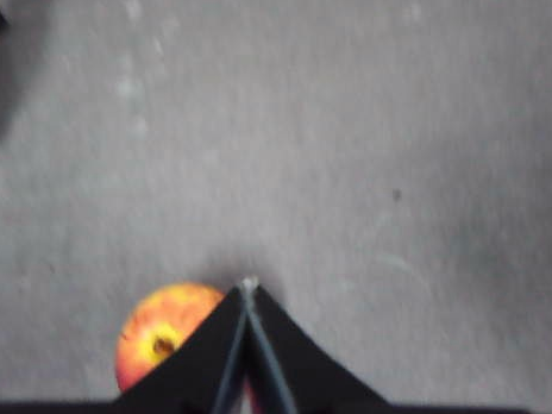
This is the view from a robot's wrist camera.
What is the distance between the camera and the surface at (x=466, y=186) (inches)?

13.1

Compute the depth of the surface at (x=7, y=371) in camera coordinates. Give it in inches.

14.2

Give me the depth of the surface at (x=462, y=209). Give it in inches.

12.9

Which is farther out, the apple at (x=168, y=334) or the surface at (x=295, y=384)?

apple at (x=168, y=334)

